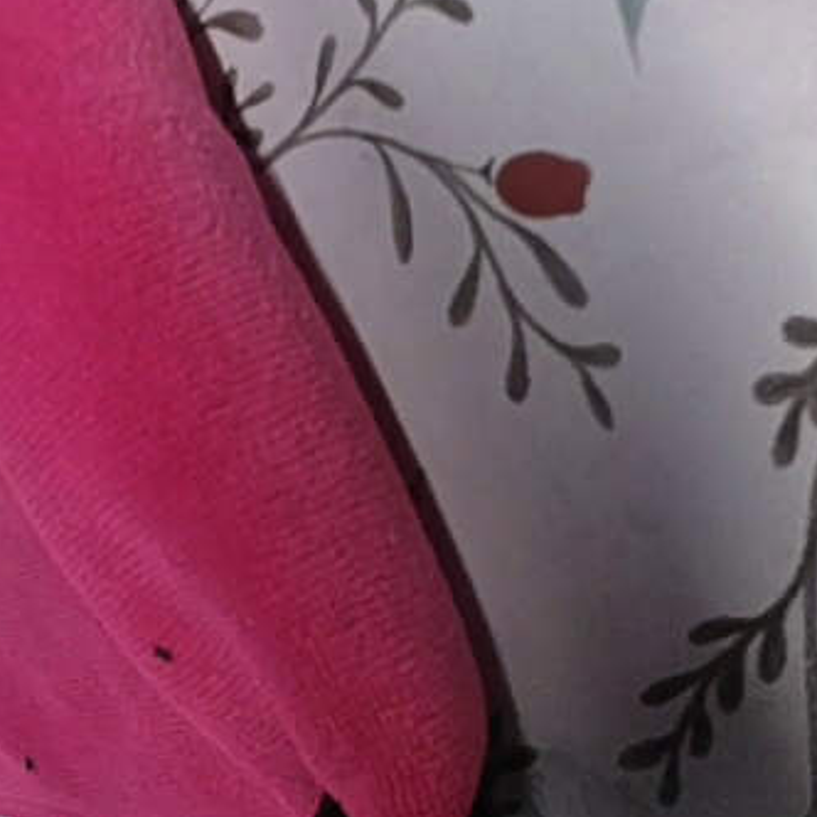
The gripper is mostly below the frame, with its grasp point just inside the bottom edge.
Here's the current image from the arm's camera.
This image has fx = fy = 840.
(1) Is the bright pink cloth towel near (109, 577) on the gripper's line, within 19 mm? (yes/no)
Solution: No.
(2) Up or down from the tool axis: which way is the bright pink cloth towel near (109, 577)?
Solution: Up.
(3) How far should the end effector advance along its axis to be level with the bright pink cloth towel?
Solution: 6 mm.
